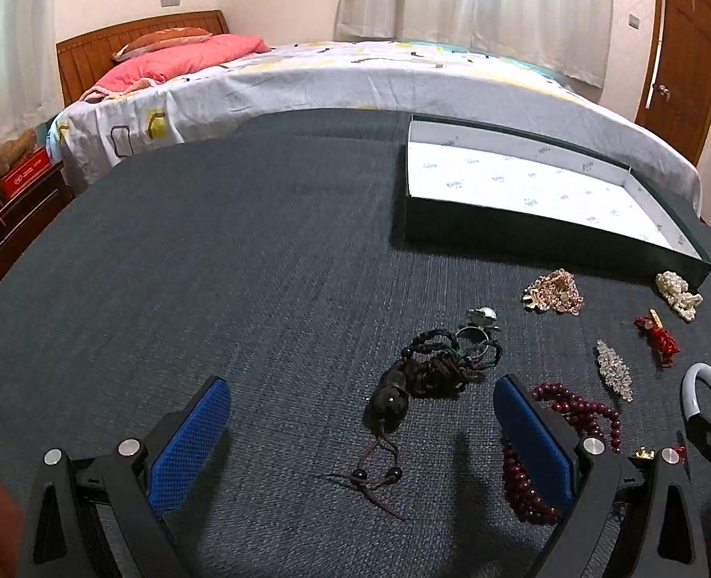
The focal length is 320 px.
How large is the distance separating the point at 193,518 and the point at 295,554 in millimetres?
45

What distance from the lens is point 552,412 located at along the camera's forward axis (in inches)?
3.13

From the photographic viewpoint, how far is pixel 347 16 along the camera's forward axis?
1.349 meters

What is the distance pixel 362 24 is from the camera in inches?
53.65

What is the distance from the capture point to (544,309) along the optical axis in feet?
0.555

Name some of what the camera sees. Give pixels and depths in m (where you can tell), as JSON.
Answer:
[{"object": "bed", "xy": [363, 76], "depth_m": 0.506}, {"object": "dark red bead strand", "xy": [587, 421]}, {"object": "dark beaded cord necklace", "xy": [414, 370]}]

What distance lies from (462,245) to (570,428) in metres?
0.154

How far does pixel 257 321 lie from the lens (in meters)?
0.168

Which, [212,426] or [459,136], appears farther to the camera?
[459,136]

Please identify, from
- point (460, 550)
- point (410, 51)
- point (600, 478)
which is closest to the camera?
point (600, 478)

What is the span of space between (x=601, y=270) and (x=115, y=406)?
1.109 feet

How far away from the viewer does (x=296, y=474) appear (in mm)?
112

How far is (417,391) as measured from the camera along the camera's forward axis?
136 millimetres

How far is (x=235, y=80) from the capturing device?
548 millimetres

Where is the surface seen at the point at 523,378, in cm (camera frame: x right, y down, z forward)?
(8.4, 4.5, 14.1)

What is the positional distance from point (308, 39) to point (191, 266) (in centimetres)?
202.9

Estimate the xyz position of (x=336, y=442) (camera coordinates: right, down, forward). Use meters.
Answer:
(-0.008, 0.065, 0.123)
